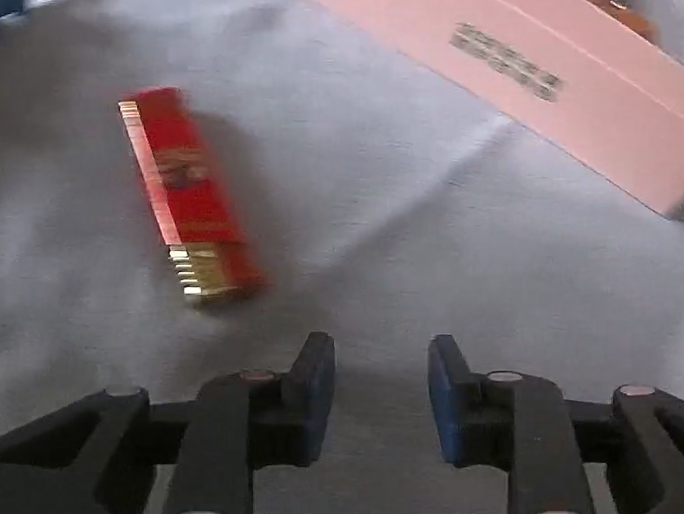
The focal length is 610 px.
Q1. To set a cup down as far from the red lighter as possible, which side of the image should it go on, left or right?
A1. Right

Q2. If the image were mirrored left to right before planning, on which side, right or left, would the red lighter appear?
A2. Right

